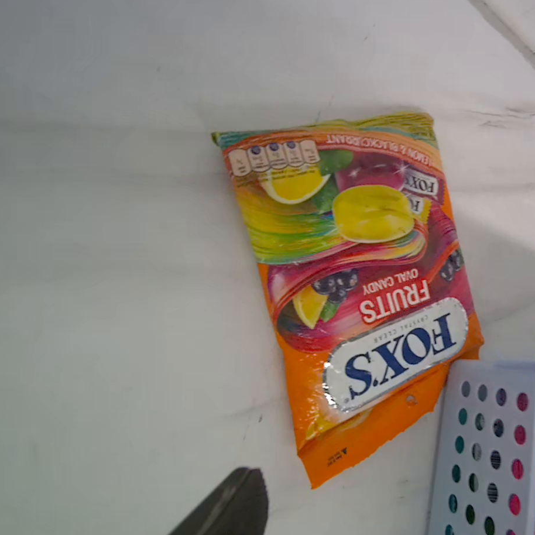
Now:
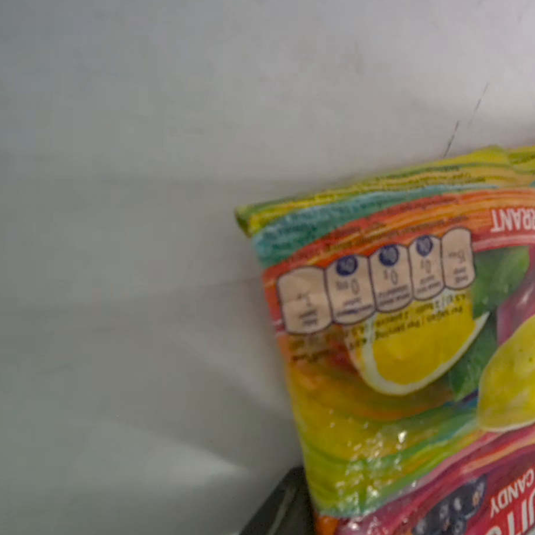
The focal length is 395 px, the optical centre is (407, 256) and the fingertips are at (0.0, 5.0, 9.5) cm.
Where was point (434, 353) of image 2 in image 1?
[302, 188]
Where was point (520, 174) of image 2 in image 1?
[343, 123]
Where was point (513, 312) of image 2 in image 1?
[347, 179]
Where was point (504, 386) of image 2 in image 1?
[350, 214]
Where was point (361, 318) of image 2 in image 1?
[264, 170]
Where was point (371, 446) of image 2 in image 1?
[277, 227]
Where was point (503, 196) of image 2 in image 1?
[329, 129]
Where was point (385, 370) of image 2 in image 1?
[278, 192]
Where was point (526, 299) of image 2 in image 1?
[355, 174]
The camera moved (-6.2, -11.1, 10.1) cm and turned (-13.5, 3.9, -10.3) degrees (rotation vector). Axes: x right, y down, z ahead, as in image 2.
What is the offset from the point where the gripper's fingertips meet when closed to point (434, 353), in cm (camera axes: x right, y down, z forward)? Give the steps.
Match in image 1: (302, 188)
Lens distortion: small
Without the rotation = (302, 188) rotated by (13.5, -3.9, 10.3) degrees = (287, 61)
Parallax in y = 61 − 353 = -292 px
Pixels from centre = 61 − 256 = -195 px
Depth = (focal length × move down − pixels from centre × move ahead) ÷ parallax = (395 × (-11.1) − (-195) × 10.1) ÷ (-292) = (-4384.5 − (-1969.5)) ÷ (-292) = -2415 ÷ (-292) = 8.3 cm
Right of the camera = (x − centre x) × depth ÷ focal length = (434 − 407) × 8.3 ÷ 395 = 0.6 cm
Down from the camera = (y − centre y) × depth ÷ focal length = (353 − 256) × 8.3 ÷ 395 = 2.0 cm
From the fingertips = (right, down, depth) − fingertips = (0.6, 2.0, 8.3) − (0.0, 5.0, 9.5) = (0.6, -3.0, -1.2) cm
Is that point where the fingertips would close? no
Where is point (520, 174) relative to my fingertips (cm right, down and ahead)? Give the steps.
Match in image 1: (343, 123)
Lens distortion: small, but non-square pixels can throw off triangulation
Depth by eye ≈ 10.2 cm
Right of the camera = (x − centre x) × depth ÷ focal length = (520 − 407) × 10.2 ÷ 395 = 2.9 cm
Down from the camera = (y − centre y) × depth ÷ focal length = (174 − 256) × 10.2 ÷ 395 = -2.1 cm
From the fingertips = (right, down, depth) − fingertips = (2.9, -2.1, 10.2) − (0.0, 5.0, 9.5) = (2.9, -7.1, 0.7) cm
Is that point where the fingertips would close? no
